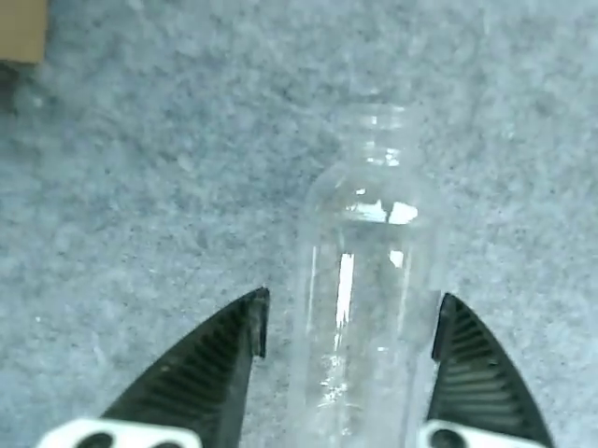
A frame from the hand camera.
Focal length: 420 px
[INFO] depth reading for the spot at (x=67, y=281): 5.3 in
[INFO] straight-line distance the spot at (x=41, y=395) to the spot at (x=331, y=408): 4.0 in
[INFO] the spot at (x=486, y=161) or the spot at (x=331, y=408) nearer camera: the spot at (x=486, y=161)
[INFO] depth to the spot at (x=41, y=395): 5.8 in
[INFO] farthest of the spot at (x=275, y=102) and the spot at (x=293, y=384): the spot at (x=293, y=384)
[INFO] the spot at (x=567, y=301) depth value: 5.9 in
